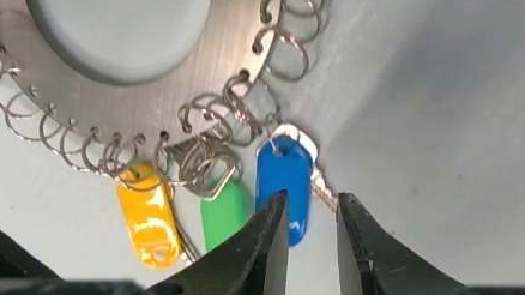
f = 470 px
Which direction in the camera image, right or left, would you advise sending the gripper so it ends up farther from the yellow tag at (149, 215)?
Right.
In top-left-origin pixel coordinates, is the y of the yellow tag at (149, 215) minus the y of the blue-tagged key at (284, 163) negative or positive?
Positive.
Would the yellow tag at (149, 215) have to shift right in the image to move horizontally toward the blue-tagged key at (284, 163)?
Yes.
Were the photo printed and hung upside down on a wall, which of the blue-tagged key at (284, 163) or the yellow tag at (149, 215) would be seen nearer the ceiling?
The yellow tag.
